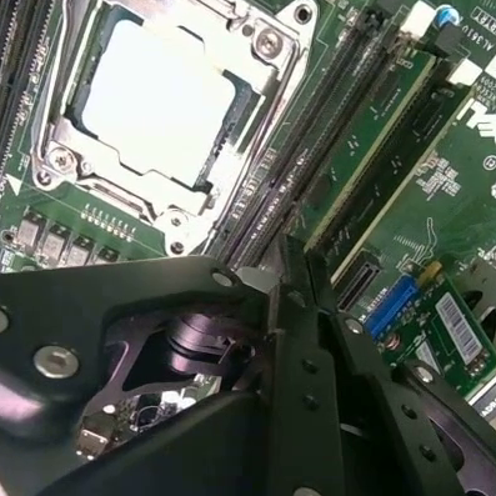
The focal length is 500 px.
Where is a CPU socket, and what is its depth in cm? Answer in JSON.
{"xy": [169, 90], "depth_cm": 16.3}
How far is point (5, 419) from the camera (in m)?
0.069
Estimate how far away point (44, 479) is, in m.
0.066
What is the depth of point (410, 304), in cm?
18.9
